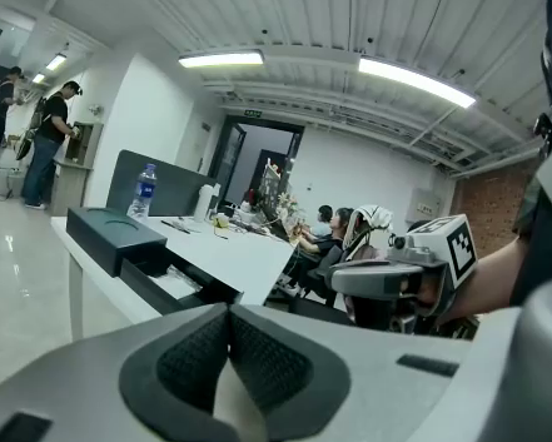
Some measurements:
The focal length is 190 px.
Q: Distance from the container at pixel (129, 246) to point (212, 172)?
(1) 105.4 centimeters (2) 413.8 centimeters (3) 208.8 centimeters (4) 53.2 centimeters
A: (2) 413.8 centimeters
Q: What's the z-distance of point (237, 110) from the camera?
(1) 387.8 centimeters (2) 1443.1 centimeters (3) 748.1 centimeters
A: (1) 387.8 centimeters
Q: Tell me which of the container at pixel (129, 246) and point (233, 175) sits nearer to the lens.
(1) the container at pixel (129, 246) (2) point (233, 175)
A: (1) the container at pixel (129, 246)
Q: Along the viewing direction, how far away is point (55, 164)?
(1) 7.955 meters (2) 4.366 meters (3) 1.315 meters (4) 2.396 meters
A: (3) 1.315 meters
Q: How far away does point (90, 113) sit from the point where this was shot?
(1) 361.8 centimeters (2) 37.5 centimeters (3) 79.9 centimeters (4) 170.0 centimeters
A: (4) 170.0 centimeters
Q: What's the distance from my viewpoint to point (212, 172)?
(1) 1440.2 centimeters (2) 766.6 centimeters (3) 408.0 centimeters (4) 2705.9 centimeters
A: (3) 408.0 centimeters
